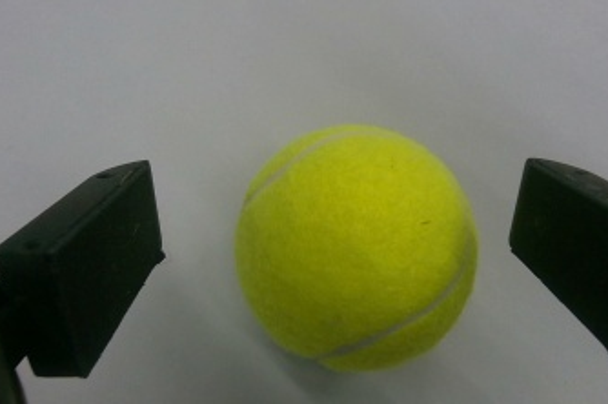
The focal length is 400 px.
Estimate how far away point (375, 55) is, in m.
0.170
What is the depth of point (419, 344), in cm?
9.4
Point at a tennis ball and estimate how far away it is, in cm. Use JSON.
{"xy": [357, 233], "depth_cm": 8.6}
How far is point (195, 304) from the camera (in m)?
0.138
